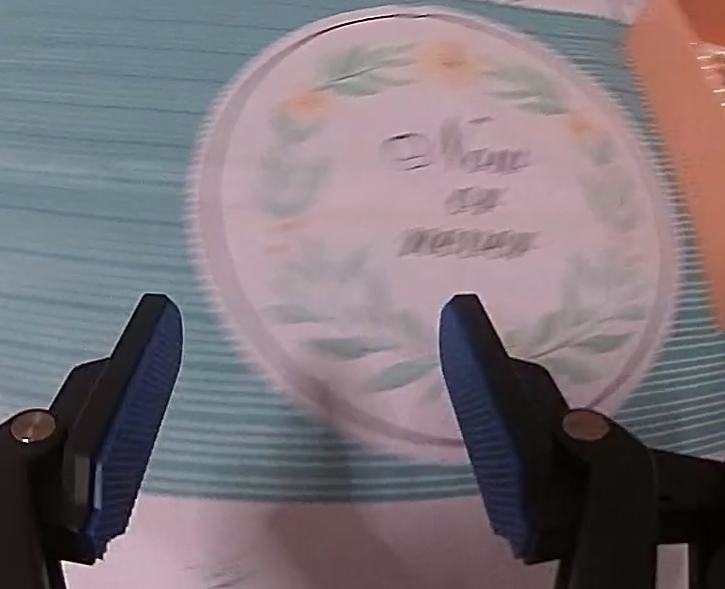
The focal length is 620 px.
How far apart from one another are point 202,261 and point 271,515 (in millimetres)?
90

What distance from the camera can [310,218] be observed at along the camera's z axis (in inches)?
8.72

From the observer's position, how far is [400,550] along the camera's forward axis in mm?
186

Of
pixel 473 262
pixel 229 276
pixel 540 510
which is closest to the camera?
pixel 540 510

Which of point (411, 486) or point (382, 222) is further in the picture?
point (382, 222)

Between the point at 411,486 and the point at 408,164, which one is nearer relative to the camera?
the point at 411,486

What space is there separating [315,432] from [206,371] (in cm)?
4.0

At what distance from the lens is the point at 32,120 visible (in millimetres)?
212

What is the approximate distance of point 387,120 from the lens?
24.4 centimetres

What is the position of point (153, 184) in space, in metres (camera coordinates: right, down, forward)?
(-0.077, -0.039, 0.214)

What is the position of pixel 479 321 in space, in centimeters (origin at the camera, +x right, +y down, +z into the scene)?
(2.3, 0.6, 11.9)

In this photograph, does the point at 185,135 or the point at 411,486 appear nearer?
the point at 411,486

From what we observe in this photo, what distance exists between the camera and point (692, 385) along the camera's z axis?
0.23 m

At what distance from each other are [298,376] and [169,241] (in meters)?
0.07

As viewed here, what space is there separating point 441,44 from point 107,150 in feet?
0.52

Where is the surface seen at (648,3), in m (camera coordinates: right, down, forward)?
(0.153, -0.140, 0.266)

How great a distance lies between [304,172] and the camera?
0.23 meters

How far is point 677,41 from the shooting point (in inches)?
9.84

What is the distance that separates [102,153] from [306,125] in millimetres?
82

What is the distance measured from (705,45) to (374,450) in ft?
0.99

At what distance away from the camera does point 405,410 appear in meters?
0.20

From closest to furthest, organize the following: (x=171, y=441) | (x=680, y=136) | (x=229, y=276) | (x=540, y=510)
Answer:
(x=540, y=510), (x=171, y=441), (x=229, y=276), (x=680, y=136)

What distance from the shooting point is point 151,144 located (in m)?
0.22
